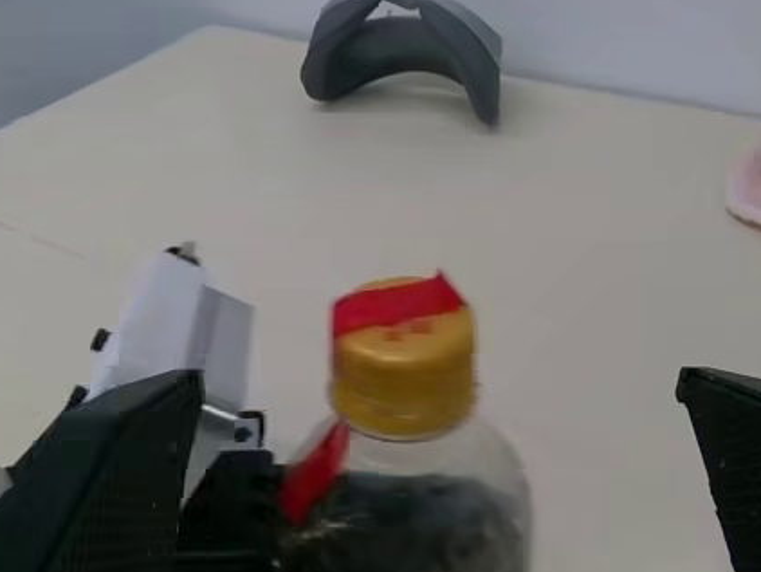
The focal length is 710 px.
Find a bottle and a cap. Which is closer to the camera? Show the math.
Bottle: pixel (408, 500), depth ≈ 15.1 cm
Cap: pixel (404, 374), depth ≈ 12.7 cm
Compare the depths: 12.7 < 15.1
Closer: cap
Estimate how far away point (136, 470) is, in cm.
7.7
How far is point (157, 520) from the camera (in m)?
0.083
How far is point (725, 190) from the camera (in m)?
0.490
